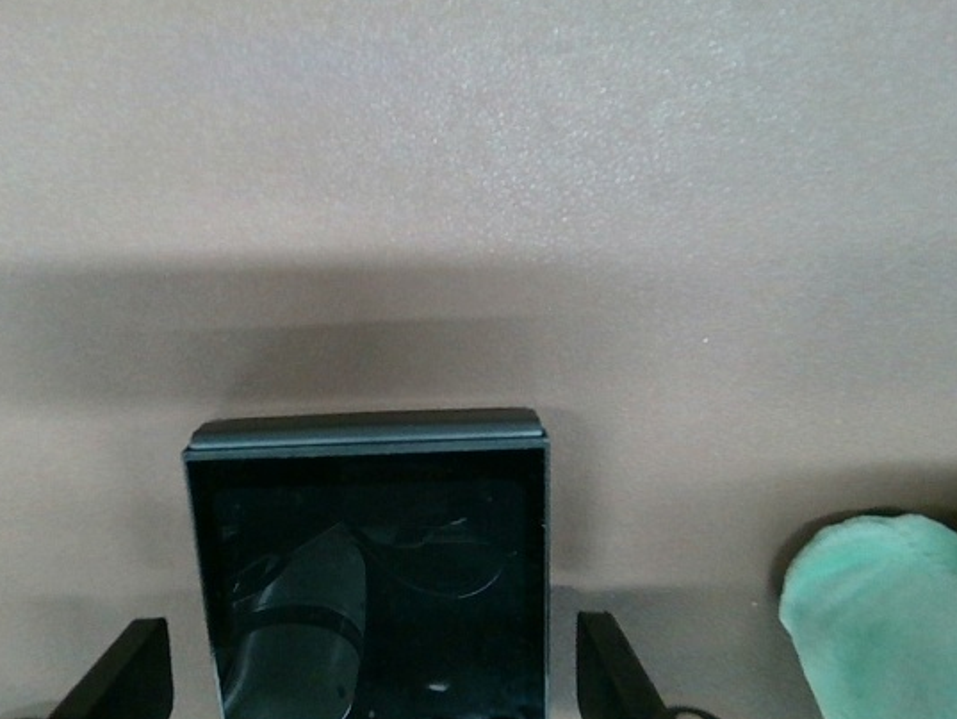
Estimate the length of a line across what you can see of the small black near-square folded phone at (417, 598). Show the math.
Actual size ≈ 6.7 cm
Edges: (205, 604), (548, 595)
Size in pixels = √((548 − 205)² + (604 − 595)²) = 343 px
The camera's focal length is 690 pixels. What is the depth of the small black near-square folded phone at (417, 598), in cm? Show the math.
Depth = focal length × actual size ÷ size in pixels = 690 × 6.7 ÷ 343 = 13.5 cm
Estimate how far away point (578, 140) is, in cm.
13.0
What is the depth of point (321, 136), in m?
0.13
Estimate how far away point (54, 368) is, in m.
0.14
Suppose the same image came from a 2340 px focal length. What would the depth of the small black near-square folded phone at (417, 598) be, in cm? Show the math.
Depth = focal length × actual size ÷ size in pixels = 2340 × 6.7 ÷ 343 = 45.7 cm
